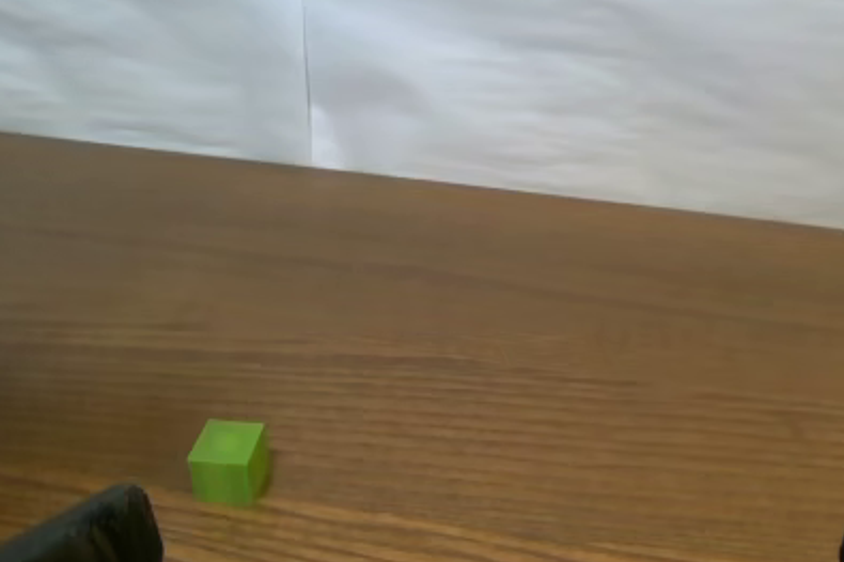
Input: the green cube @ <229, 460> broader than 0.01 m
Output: yes
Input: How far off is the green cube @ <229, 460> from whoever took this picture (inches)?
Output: 12.1 in
